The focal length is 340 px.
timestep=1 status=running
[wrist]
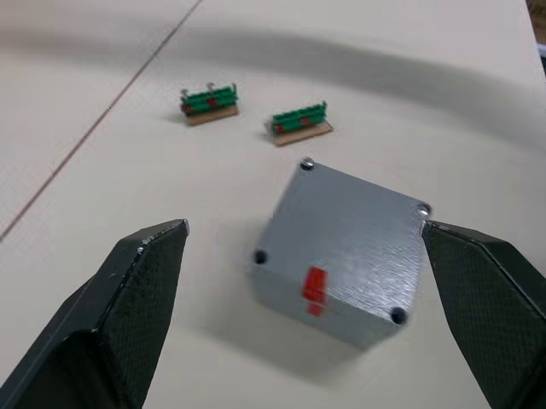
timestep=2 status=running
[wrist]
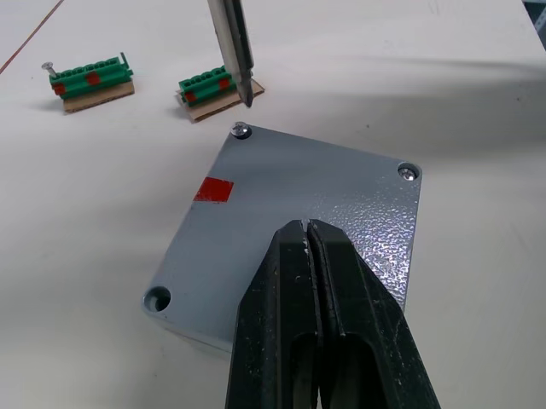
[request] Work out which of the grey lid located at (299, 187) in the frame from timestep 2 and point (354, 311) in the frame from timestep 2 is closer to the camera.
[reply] point (354, 311) in the frame from timestep 2
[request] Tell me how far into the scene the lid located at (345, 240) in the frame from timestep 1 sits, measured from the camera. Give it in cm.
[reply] approx. 14.5 centimetres
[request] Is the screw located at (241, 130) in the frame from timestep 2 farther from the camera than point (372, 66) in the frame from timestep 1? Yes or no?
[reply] no
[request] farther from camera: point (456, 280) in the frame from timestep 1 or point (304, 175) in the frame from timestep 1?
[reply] point (304, 175) in the frame from timestep 1
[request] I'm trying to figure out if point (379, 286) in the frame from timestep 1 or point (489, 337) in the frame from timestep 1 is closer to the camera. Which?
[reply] point (489, 337) in the frame from timestep 1
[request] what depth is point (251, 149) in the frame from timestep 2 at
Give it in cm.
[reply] approx. 11.5 centimetres
